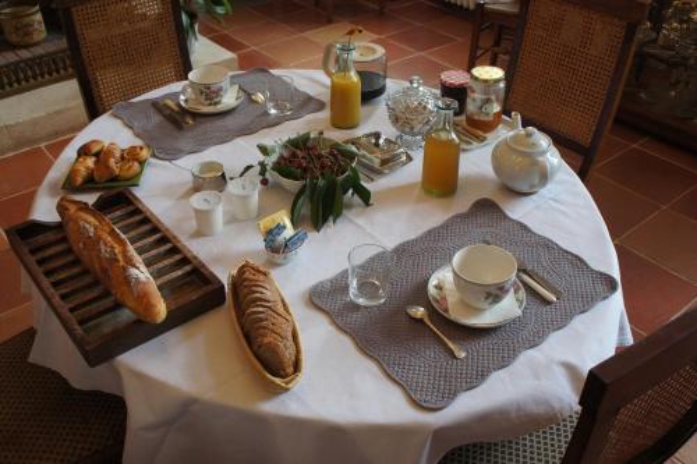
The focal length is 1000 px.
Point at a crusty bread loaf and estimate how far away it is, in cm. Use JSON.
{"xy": [112, 259], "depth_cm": 158.4}
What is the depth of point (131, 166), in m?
1.889
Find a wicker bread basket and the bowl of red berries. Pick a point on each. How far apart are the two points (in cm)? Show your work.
Wicker bread basket: pixel (248, 350), depth ≈ 150.6 cm
Bowl of red berries: pixel (314, 174), depth ≈ 182.4 cm
Gap in the image plane ≈ 29.7 cm
Depth gap = 182.4 − 150.6 = 31.8 cm
Distance = √(gap in the image plane² + depth gap²) = √(29.7² + 31.8²) = 43.5 cm
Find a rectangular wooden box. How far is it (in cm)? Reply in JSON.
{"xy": [94, 301], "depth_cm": 159.2}
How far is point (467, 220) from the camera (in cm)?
182.0
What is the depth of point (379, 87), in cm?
221.7
